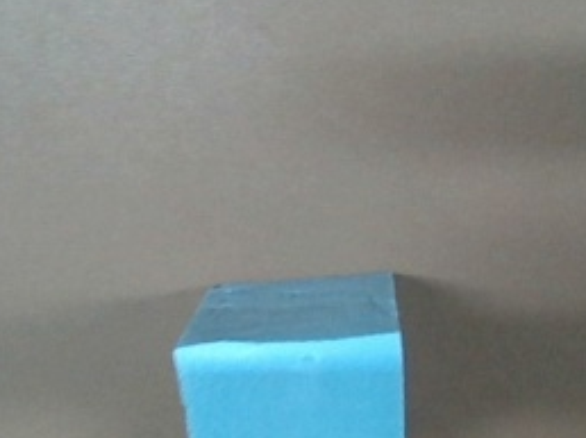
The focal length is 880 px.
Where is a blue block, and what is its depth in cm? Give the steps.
Pixel: (291, 366)
Endpoints: (187, 418), (402, 403)
Span in pixels = √((402 - 187)² + (418 - 403)²) = 216 px
True span ≈ 5.7 cm
Depth = focal length × true span / span in pixels = 880 × 5.7 / 216 = 23.2 cm
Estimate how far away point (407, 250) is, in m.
0.286
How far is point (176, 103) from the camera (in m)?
0.277
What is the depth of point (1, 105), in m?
0.277
